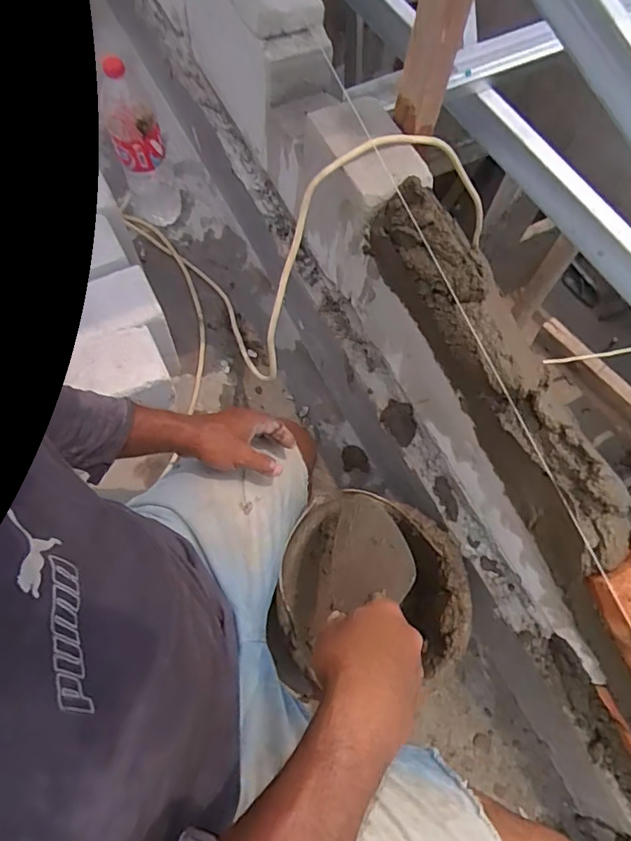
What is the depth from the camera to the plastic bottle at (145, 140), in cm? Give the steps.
Edge pixels: (108, 54), (166, 227)
Real span parallel to the image plane ~ 32.7 cm
Span in the image = sqrt((166 - 108)**2 + (227 - 54)**2) = 182 px
Focal length ~ 540 px
Depth = focal length * real span / span in the image = 540 * 32.7 / 182 = 97.0 cm
